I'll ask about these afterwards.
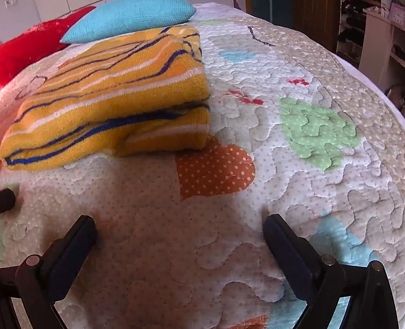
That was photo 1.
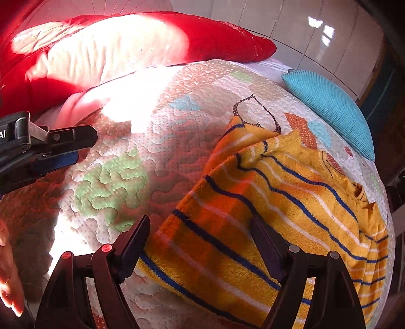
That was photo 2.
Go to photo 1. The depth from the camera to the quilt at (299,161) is 5.2 inches.
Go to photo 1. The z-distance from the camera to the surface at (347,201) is 4.3 inches.
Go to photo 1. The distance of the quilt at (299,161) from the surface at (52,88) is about 9.4 inches.
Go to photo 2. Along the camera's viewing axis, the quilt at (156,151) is 6.9 inches out.
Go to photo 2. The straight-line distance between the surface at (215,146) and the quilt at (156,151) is 2.8 inches.
